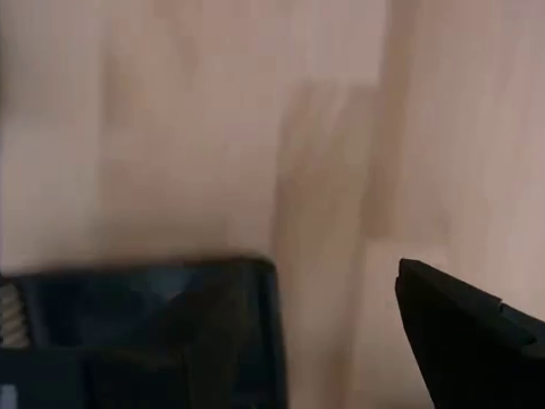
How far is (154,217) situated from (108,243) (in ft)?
0.09

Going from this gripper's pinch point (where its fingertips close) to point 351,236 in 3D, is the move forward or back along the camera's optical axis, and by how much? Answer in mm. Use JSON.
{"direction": "forward", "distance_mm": 75}

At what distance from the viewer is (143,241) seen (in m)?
0.19

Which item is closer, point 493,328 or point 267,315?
point 493,328

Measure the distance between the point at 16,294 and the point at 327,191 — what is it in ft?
0.54

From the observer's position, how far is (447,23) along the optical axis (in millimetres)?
168

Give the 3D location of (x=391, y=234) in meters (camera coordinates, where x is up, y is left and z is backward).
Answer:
(-0.015, -0.060, -0.182)

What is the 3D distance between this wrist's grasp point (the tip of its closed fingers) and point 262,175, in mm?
84

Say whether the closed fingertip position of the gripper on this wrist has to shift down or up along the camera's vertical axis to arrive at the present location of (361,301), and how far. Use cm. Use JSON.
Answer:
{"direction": "down", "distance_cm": 3.1}

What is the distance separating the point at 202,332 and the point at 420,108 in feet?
0.50

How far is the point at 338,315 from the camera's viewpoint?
18.9 cm

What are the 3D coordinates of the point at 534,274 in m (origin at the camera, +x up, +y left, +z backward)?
(-0.036, -0.135, -0.181)

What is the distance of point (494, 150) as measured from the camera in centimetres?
17.4

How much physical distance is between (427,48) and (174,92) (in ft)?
0.40

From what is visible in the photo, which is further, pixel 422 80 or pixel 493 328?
pixel 422 80

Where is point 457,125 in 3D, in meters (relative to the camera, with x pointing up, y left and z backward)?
(0.038, -0.090, -0.174)

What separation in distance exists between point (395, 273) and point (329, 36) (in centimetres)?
12.0

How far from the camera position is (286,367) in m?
0.20

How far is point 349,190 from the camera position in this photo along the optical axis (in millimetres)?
181

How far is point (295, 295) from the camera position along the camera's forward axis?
0.621ft

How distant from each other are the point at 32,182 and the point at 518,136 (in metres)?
0.24

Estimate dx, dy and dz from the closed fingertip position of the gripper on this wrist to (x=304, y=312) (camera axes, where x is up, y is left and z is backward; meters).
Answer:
(-0.037, -0.001, -0.082)

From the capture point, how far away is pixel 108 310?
0.616 ft

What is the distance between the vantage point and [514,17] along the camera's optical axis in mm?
166
